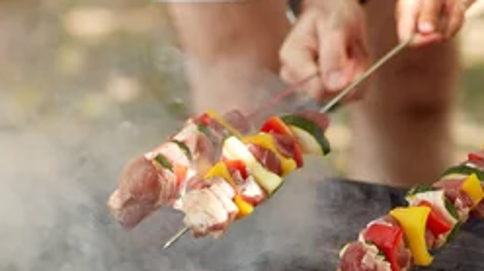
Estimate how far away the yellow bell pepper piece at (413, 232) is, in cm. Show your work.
Endpoints: (416, 205), (416, 265)
Actual size ≈ 10.0 cm
Size in the image = 265 - 205 = 60 px
Focal length ≈ 1560 px
Distance from the camera = focal length × actual size / size in the image = 1560 × 10.0 / 60 = 260.0 cm
